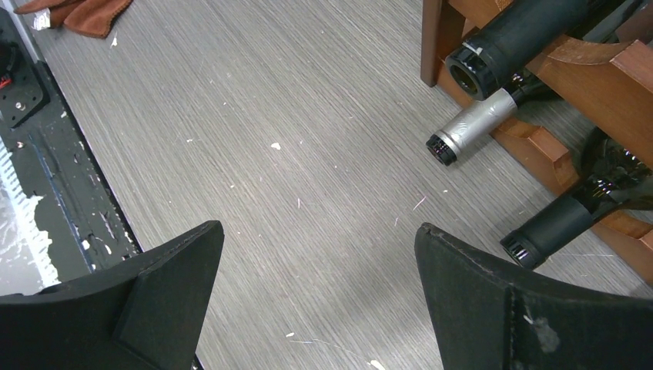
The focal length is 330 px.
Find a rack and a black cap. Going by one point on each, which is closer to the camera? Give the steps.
Rack: pixel (597, 73), depth: about 15.1 cm
Black cap: pixel (440, 150), depth: about 26.1 cm
Comparison: 15.1 < 26.1
Answer: rack
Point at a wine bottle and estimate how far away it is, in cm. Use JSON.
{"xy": [479, 119], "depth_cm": 25.4}
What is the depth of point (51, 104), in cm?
43.9
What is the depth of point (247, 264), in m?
0.333
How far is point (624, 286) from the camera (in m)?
0.250
